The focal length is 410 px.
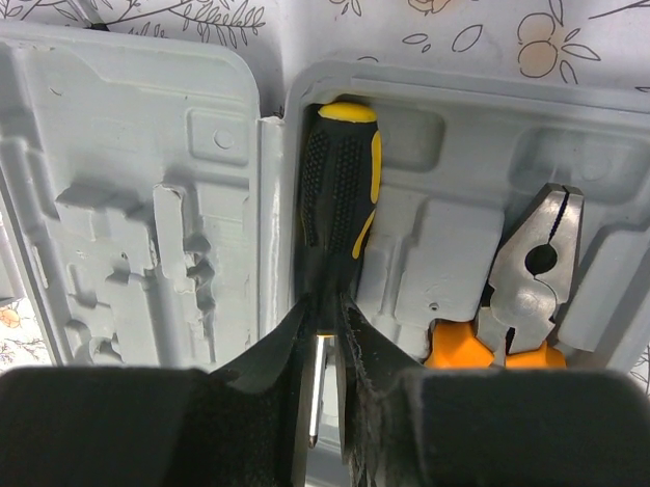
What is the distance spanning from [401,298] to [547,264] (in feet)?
0.16

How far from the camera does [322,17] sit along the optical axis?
0.13 metres

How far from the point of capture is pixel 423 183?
13.2 cm

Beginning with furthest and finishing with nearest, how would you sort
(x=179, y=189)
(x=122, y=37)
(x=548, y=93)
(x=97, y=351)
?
(x=97, y=351), (x=179, y=189), (x=122, y=37), (x=548, y=93)

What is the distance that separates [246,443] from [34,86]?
0.19 m

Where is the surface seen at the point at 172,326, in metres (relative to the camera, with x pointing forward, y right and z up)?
(0.196, -0.074, -0.040)

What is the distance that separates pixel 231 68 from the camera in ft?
0.40

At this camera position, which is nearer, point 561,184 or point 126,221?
point 561,184

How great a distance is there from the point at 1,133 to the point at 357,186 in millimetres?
149

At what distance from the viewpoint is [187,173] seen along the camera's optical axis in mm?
161

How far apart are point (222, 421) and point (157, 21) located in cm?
15.4

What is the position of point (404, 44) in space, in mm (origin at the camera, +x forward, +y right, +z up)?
(127, 25, 62)

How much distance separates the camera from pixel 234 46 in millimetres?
142

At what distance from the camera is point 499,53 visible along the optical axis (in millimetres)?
121

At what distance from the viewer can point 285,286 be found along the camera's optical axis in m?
0.15

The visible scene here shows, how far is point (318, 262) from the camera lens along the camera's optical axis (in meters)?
0.14

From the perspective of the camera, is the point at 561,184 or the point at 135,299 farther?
the point at 135,299

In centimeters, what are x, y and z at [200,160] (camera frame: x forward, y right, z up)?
(15.8, -4.8, 3.2)

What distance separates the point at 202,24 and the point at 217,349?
143mm

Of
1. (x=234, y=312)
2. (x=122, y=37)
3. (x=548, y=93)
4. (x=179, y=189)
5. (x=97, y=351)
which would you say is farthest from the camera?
(x=97, y=351)

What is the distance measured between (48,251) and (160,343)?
0.07 meters

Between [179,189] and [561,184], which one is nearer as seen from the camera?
[561,184]

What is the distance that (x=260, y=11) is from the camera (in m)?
0.13
